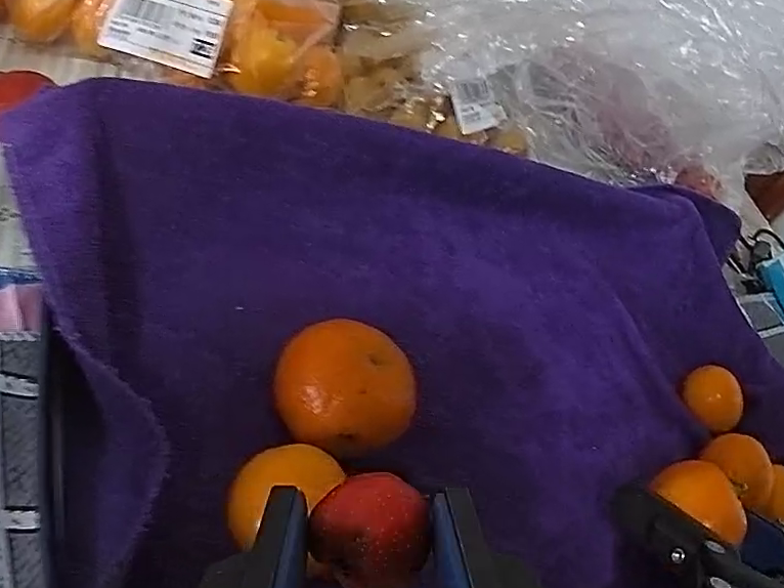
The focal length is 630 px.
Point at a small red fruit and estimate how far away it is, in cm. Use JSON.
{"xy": [369, 529], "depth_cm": 11.5}
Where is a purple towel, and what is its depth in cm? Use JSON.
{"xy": [552, 306], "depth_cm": 27.6}
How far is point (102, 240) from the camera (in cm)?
17.2
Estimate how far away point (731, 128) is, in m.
0.308
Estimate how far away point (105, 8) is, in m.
0.233
